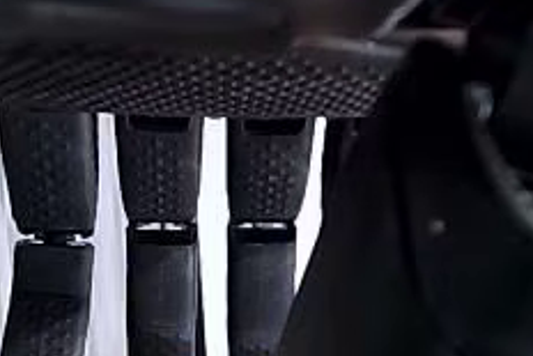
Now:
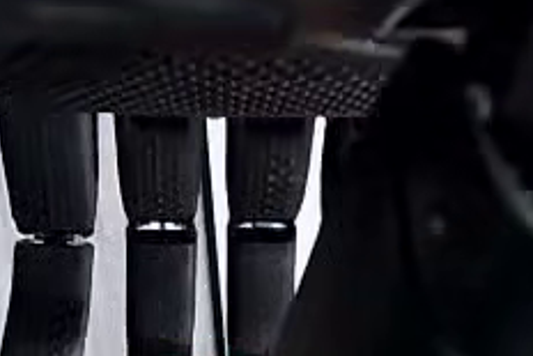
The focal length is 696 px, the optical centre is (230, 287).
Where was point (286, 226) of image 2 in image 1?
on the gripper
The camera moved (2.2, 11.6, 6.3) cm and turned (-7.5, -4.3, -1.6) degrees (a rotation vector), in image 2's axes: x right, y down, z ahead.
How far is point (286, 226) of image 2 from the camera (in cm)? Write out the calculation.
Match in image 1: it moves with the camera, so can't triangulate
Depth by eye ≈ 16.4 cm
